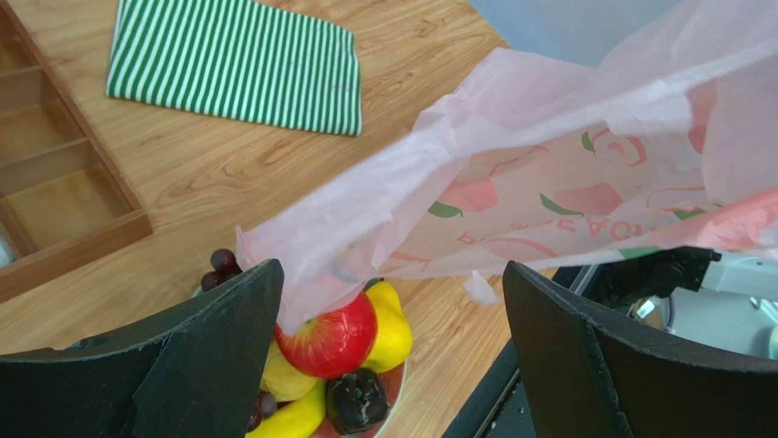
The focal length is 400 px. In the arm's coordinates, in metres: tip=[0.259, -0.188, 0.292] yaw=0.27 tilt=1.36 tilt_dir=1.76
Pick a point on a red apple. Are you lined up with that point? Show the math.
Red apple: at (325, 350)
Spot straight below the gripper: (315, 342)
Offset right in the picture ~ 0.007 m
Offset up in the picture ~ -0.004 m
Picture right, in the arm's axes = (cos(yaw), sin(yaw)) = (cos(0.27), sin(0.27)) = (0.964, 0.267)
Picture up, in the arm's axes = (-sin(yaw), cos(yaw)) = (-0.267, 0.964)
Move = offset right * picture right + offset up * picture up = 0.007 * (0.964, 0.267) + (-0.004) * (-0.267, 0.964) = (0.008, -0.002) m
Target = tip + move = (0.259, -0.188) + (0.008, -0.002) = (0.267, -0.190) m
Length of the move = sqrt(0.008**2 + (-0.002)**2) = 0.008 m
Lined up (within 0.02 m)? 0.008 < 0.02, so yes
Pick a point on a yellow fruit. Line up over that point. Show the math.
Yellow fruit: at (392, 344)
Spot straight below the gripper: (315, 342)
Offset right in the picture ~ 0.078 m
Offset up in the picture ~ 0.014 m
Picture right, in the arm's axes = (cos(yaw), sin(yaw)) = (cos(0.27), sin(0.27)) = (0.964, 0.267)
Picture up, in the arm's axes = (-sin(yaw), cos(yaw)) = (-0.267, 0.964)
Move = offset right * picture right + offset up * picture up = 0.078 * (0.964, 0.267) + 0.014 * (-0.267, 0.964) = (0.071, 0.034) m
Target = tip + move = (0.259, -0.188) + (0.071, 0.034) = (0.330, -0.154) m
Length of the move = sqrt(0.071**2 + 0.034**2) = 0.079 m
Lined up before moving (within 0.02 m)? 0.079 >= 0.02, so no
